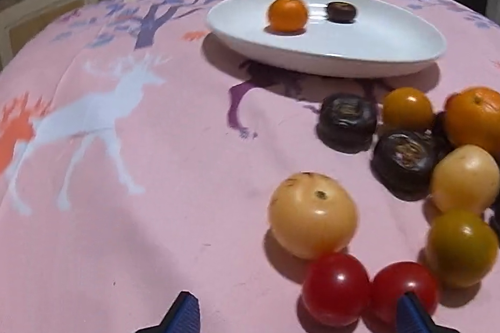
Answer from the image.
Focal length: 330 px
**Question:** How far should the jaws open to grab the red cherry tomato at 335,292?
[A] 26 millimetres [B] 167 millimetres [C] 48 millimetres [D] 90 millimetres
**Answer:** A

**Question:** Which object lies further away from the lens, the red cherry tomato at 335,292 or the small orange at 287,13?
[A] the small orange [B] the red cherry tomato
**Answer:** A

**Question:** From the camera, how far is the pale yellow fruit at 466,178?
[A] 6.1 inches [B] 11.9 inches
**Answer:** A

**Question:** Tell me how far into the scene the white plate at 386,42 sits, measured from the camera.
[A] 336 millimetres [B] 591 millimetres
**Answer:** A

